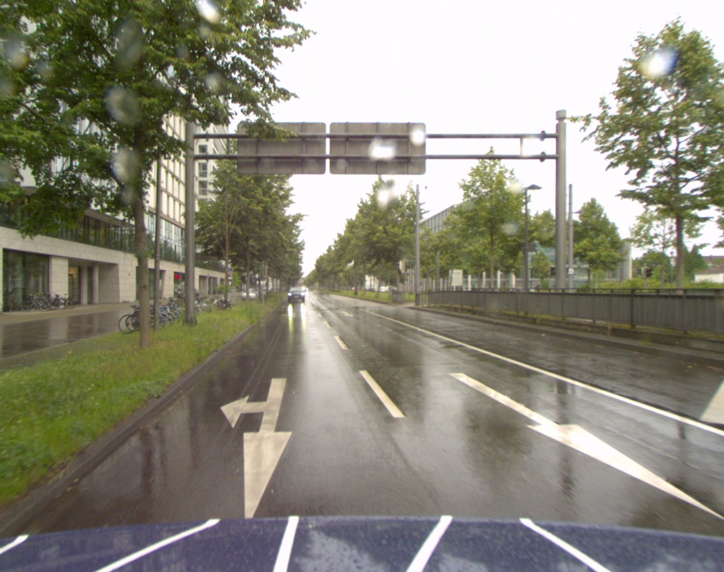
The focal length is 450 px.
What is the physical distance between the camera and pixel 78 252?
1197 inches

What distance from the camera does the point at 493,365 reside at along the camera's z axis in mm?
9873

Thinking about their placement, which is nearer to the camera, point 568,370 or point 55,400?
point 55,400

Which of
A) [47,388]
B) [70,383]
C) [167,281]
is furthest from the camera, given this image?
[167,281]

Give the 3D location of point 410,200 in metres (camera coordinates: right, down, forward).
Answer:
(3.69, -7.20, 39.28)

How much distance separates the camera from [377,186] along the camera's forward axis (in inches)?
1562

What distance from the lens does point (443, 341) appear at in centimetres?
1358

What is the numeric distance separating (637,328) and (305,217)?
30.8m

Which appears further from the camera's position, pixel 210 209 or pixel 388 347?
pixel 210 209

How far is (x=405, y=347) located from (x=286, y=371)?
13.3 feet

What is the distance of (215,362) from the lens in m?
9.53

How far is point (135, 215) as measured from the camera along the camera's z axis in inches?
355

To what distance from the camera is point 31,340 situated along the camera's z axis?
13023 millimetres

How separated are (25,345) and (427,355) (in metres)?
11.6

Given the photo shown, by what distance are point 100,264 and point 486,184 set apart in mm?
31564

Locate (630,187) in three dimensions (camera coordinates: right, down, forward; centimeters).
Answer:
(663, -249, 1271)

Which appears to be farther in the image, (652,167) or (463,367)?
(652,167)

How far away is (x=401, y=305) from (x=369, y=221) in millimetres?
8848

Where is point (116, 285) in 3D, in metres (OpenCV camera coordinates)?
(-22.45, -0.03, 38.17)

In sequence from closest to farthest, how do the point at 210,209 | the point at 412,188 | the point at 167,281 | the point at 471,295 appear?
the point at 471,295 → the point at 210,209 → the point at 412,188 → the point at 167,281

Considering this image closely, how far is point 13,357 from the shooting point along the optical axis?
403 inches

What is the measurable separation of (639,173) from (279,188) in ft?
64.9

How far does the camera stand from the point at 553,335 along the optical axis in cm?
1387
